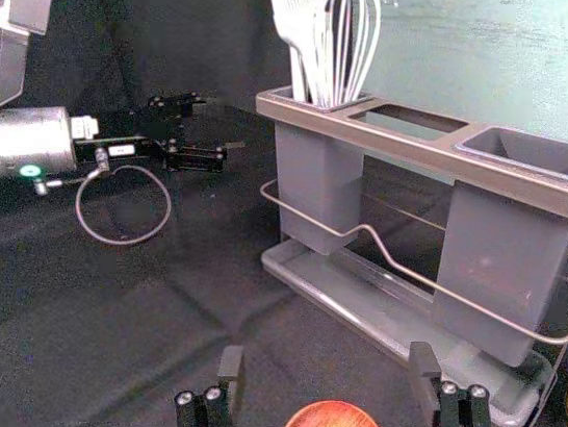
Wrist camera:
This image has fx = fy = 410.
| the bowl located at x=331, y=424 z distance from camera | 23.3 centimetres |
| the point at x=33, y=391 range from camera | 30.2 centimetres |
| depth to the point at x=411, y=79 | 84.8 centimetres |
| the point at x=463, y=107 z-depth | 78.2 centimetres |
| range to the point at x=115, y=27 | 67.4 centimetres |
